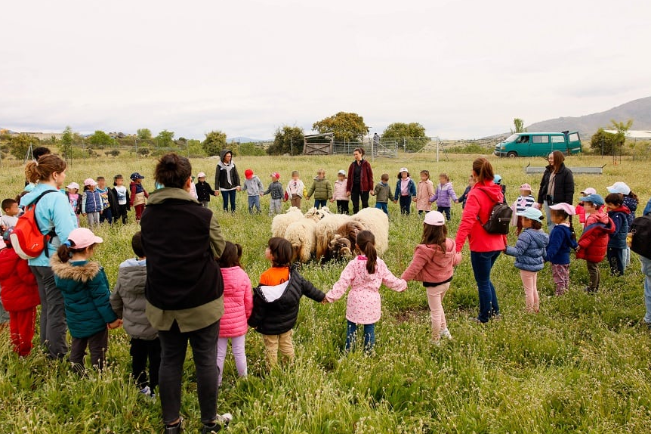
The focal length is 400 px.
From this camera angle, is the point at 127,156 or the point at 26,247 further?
the point at 127,156

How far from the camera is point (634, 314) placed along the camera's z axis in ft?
17.2

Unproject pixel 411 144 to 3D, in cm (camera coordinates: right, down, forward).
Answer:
(700, -587, 3269)

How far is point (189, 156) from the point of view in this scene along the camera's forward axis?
34885mm

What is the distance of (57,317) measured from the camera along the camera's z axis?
150 inches

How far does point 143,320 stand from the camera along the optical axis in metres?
3.36

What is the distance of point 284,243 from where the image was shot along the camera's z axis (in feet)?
12.3

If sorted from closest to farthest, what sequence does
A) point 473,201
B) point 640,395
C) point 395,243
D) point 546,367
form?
point 640,395 → point 546,367 → point 473,201 → point 395,243

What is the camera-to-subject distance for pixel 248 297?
144 inches

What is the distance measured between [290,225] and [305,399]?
4484mm

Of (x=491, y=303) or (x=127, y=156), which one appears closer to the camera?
(x=491, y=303)

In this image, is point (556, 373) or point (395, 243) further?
point (395, 243)

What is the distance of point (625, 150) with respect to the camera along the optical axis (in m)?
32.2

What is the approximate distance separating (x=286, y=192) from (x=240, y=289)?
26.4 ft

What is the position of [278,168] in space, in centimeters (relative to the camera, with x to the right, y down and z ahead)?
(-292, -295, 2449)

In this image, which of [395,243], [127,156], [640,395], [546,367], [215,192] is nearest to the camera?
[640,395]

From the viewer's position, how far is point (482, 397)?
336cm

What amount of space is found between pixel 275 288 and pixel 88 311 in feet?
5.53

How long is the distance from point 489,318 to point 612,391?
5.78 feet

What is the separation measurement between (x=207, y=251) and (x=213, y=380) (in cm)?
100

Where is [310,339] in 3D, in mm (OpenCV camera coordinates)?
(-176, 1361, 4456)

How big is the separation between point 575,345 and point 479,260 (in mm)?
1351

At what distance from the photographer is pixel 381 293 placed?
6023 millimetres
